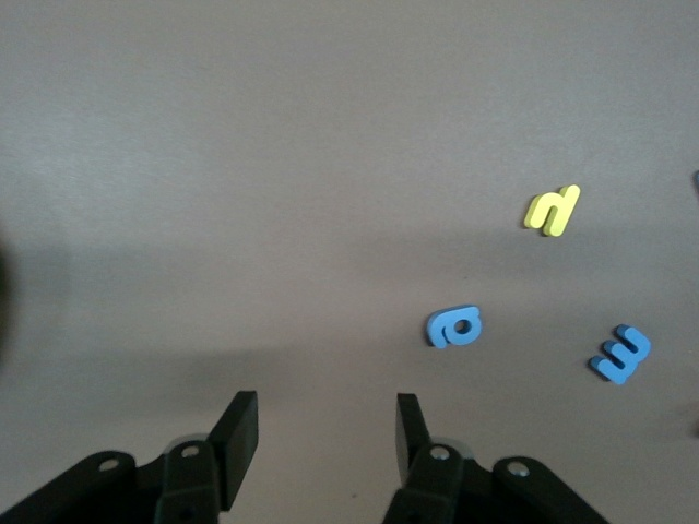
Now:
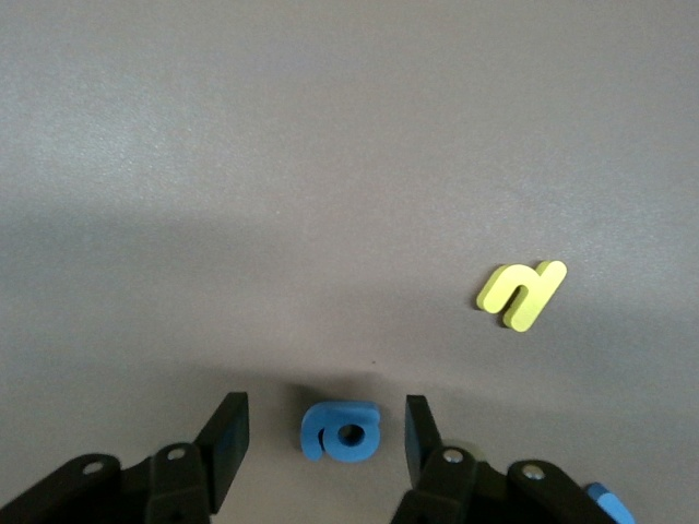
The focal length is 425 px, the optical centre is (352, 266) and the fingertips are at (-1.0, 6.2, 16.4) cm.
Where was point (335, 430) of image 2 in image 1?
[452, 325]
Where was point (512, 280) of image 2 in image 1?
[546, 203]
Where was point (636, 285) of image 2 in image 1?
[625, 189]
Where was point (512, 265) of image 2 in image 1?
[544, 194]
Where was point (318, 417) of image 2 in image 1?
[439, 319]
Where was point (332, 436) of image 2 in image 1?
[451, 330]
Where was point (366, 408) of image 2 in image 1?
[469, 307]
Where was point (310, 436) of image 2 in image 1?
[437, 333]
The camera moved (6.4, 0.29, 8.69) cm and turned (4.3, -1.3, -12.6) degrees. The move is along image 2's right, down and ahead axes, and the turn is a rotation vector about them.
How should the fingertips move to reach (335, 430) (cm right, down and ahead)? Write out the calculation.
In image 1: (452, 325)
Lens distortion: small
Without the rotation = (452, 325) rotated by (-4.3, 1.3, 12.6) degrees = (445, 380)
Shift in x = 445 − 335 = 110 px
Pixels from centre = 445 − 352 = 93 px
Depth = (focal length × move right − pixels from centre × move ahead) / shift = (425 × 6.4 − 93 × 8.69) / 110 = (2720 − 808.17) / 110 = 1911.83 / 110 = 17.4 cm
Right of the camera = (x − centre x) × depth / focal length = (335 − 352) × 17.4 / 425 = -0.7 cm
Down from the camera = (y − centre y) × depth / focal length = (430 − 266) × 17.4 / 425 = 6.7 cm
Offset = (right, down, depth) − fingertips = (-0.7, 6.7, 17.4) − (-1.0, 6.2, 16.4) = (0.3, 0.5, 1.0) cm
Would the fingertips close on that exact spot? maybe
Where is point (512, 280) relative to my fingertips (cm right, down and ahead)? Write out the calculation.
In image 1: (546, 203)
Lens distortion: small
Without the rotation = (546, 203) rotated by (-4.3, 1.3, 12.6) degrees = (562, 280)
Shift in x = 562 − 512 = 50 px
Pixels from centre = 562 − 352 = 210 px
Depth = (focal length × move right − pixels from centre × move ahead) / shift = (425 × 6.4 − 210 × 8.69) / 50 = (2720 − 1824.9) / 50 = 895.1 / 50 = 17.9 cm
Right of the camera = (x − centre x) × depth / focal length = (512 − 352) × 17.9 / 425 = 6.7 cm
Down from the camera = (y − centre y) × depth / focal length = (280 − 266) × 17.9 / 425 = 0.6 cm
Offset = (right, down, depth) − fingertips = (6.7, 0.6, 17.9) − (-1.0, 6.2, 16.4) = (7.7, -5.6, 1.5) cm
Would the fingertips close on that exact spot? no
